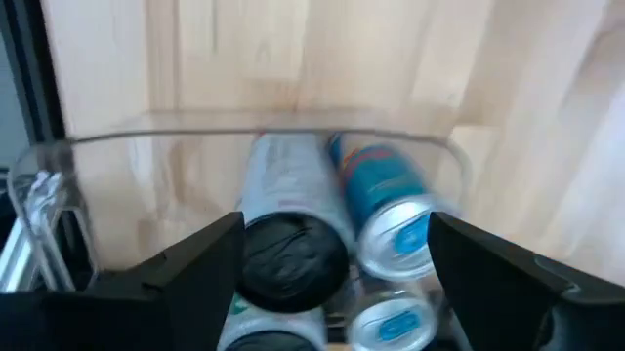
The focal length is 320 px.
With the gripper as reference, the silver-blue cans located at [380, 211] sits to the right.
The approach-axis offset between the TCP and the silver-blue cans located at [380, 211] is 0.05 m.
